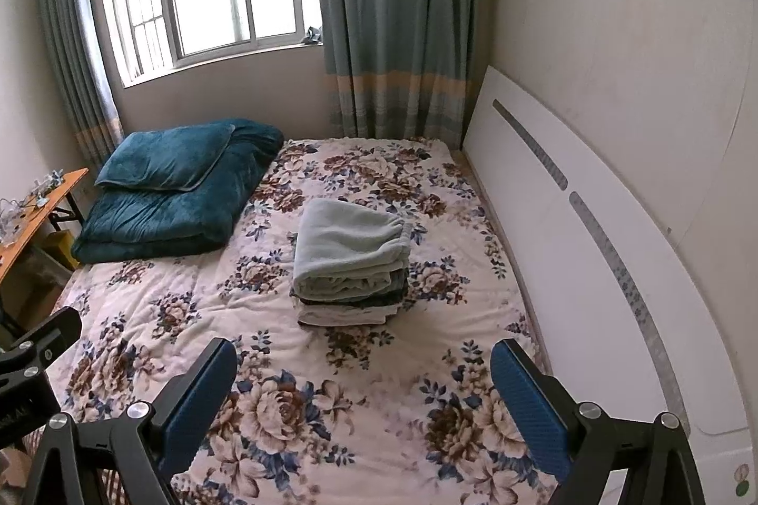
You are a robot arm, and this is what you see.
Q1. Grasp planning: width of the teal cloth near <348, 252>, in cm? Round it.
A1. 26 cm

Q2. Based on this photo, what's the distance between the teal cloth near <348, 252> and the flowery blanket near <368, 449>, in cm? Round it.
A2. 45 cm

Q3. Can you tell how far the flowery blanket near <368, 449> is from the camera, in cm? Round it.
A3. 61 cm

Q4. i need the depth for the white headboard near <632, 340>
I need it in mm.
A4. 475 mm

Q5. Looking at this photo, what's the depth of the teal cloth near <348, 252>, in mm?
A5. 724 mm

